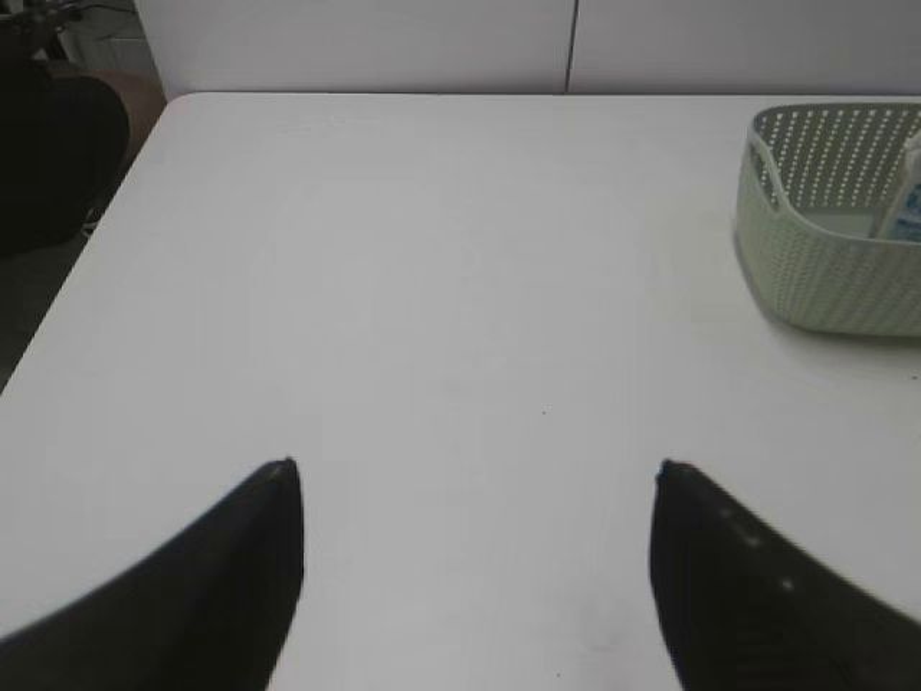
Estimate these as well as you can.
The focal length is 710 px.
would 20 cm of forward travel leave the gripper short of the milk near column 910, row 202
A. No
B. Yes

B

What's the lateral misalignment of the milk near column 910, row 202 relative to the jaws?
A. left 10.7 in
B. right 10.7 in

B

